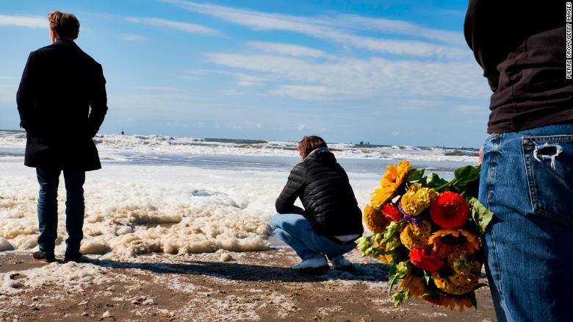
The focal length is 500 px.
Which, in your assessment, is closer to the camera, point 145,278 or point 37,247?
point 145,278

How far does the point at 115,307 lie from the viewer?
3.54 m

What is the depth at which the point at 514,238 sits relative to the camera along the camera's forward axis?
1.42 meters

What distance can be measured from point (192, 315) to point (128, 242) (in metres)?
2.18

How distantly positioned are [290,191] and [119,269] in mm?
1701

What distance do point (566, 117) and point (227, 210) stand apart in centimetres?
611

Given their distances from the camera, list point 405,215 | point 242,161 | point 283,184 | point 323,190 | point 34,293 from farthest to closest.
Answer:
point 242,161, point 283,184, point 323,190, point 34,293, point 405,215

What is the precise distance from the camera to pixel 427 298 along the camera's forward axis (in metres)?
1.84

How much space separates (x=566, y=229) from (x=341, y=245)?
331 centimetres

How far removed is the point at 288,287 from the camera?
418cm

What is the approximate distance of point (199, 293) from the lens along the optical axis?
3.91 metres

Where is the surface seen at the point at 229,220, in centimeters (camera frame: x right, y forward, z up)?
(-74, 646, -77)

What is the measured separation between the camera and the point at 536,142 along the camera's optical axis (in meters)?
1.38

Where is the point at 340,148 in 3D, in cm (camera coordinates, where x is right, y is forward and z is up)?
(504, 4653, 120)

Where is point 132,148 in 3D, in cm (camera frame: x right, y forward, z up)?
(-918, 2972, 72)

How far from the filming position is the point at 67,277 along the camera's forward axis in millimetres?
4129

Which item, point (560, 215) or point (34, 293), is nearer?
point (560, 215)

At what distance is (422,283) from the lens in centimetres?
182

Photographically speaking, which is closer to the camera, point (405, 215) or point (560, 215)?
point (560, 215)

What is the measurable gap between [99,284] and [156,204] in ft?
11.3

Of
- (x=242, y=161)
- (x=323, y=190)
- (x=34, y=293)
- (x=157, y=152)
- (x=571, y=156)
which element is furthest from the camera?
(x=157, y=152)

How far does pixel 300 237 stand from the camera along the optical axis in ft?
15.4

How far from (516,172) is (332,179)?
3126 mm
